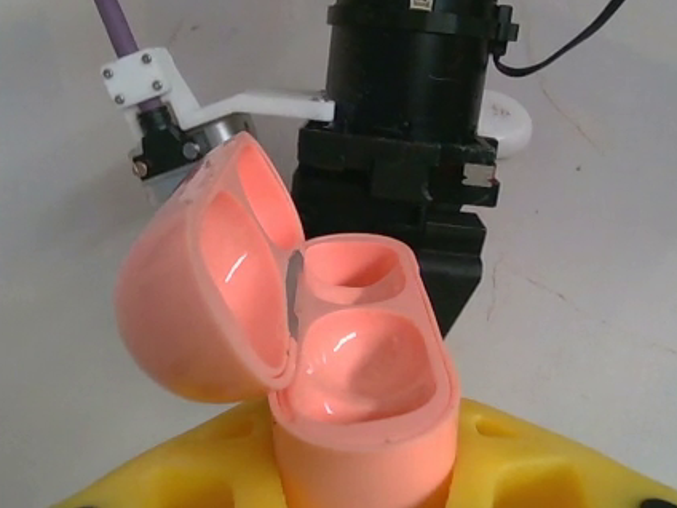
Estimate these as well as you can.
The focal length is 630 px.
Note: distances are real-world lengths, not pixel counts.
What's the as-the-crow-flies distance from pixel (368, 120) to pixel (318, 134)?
1.0 inches.

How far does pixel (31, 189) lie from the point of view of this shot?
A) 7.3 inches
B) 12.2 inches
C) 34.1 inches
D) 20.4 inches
B

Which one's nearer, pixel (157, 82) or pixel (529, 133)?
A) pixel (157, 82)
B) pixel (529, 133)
A

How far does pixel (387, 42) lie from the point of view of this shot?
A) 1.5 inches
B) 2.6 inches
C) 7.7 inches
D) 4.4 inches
C

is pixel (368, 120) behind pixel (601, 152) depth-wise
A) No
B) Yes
A

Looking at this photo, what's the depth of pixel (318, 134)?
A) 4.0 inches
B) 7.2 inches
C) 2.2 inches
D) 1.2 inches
B

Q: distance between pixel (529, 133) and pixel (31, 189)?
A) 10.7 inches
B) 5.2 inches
A

